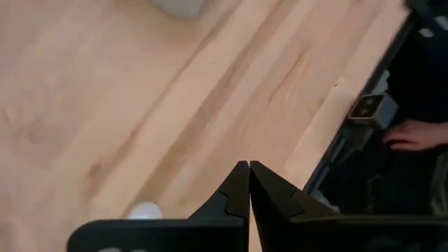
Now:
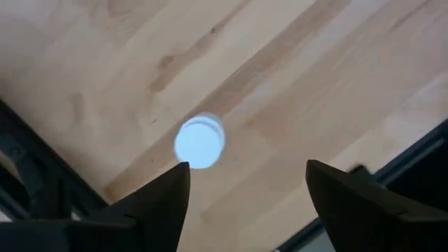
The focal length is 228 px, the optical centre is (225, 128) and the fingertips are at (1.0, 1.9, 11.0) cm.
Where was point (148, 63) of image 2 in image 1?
[77, 175]
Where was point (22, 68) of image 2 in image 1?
out of view
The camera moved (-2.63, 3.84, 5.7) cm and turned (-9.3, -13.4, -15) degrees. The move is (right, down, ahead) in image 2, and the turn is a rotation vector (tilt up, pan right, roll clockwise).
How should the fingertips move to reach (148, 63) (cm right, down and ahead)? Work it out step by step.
In image 1: (77, 175)
Lens distortion: small
Without the rotation = (77, 175) rotated by (9.3, 13.4, 15) degrees = (143, 106)
Disparity in y = 106 - 63 = 43 px
Pixels from centre = 106 - 128 = -22 px
Depth = (focal length · move down - pixels from centre · move ahead) / disparity = (228 · 3.84 - (-22) · 5.7) / 43 = (875.52 - (-125.4)) / 43 = 1000.92 / 43 = 23.3 cm
Right of the camera = (x - centre x) · depth / focal length = (148 - 225) · 23.3 / 228 = -7.9 cm
Down from the camera = (y - centre y) · depth / focal length = (63 - 128) · 23.3 / 228 = -6.6 cm
From the fingertips = (right, down, depth) - fingertips = (-7.9, -6.6, 23.3) - (1.0, 1.9, 11.0) = (-8.9, -8.5, 12.3) cm
If I closed now, would that point be between the fingertips? no
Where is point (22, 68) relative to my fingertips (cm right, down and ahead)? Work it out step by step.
In image 1: out of view, so can't triangulate
Depth by eye ≈ 23.3 cm
Right of the camera ≈ -21.1 cm
Down from the camera ≈ -6.2 cm
From the fingertips = (right, down, depth) - fingertips = (-21.1, -6.2, 23.3) - (1.0, 1.9, 11.0) = (-22.1, -8.1, 12.3) cm
If I closed now, would that point be between the fingertips? no
